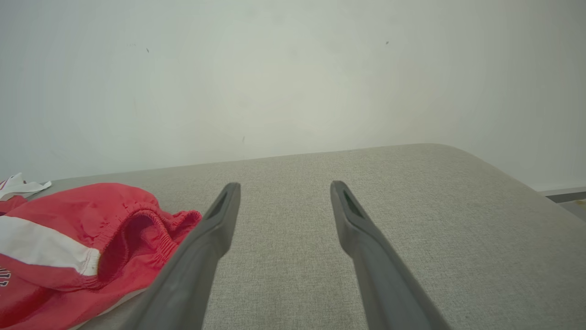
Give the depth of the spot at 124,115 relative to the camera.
59.9 cm

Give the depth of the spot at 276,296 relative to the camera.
20.1 cm

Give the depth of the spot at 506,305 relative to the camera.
17.2 cm

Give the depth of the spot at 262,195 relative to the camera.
33.4 cm

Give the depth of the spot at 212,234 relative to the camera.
8.3 cm

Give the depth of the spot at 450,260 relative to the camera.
21.3 cm

